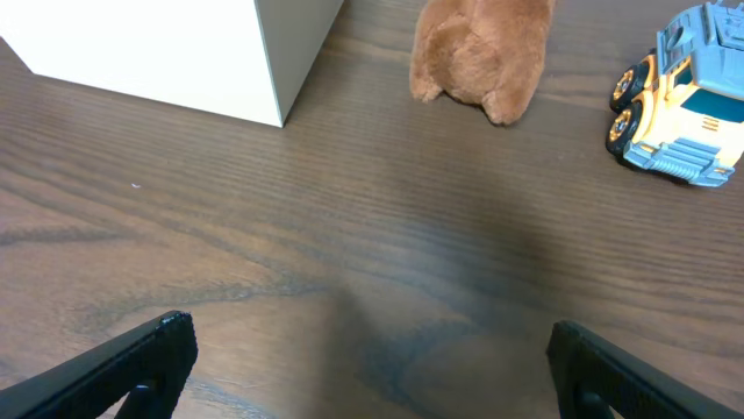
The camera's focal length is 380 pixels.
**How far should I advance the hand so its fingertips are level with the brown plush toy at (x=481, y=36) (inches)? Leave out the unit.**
6.5

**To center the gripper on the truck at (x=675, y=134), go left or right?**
right

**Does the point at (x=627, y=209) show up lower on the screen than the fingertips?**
no

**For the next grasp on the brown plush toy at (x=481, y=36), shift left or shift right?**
right

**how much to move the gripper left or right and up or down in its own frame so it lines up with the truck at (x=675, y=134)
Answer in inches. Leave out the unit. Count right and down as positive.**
[6.8, -0.8]

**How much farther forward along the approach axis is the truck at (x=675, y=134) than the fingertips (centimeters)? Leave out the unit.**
14.0

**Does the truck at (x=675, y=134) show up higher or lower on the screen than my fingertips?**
higher

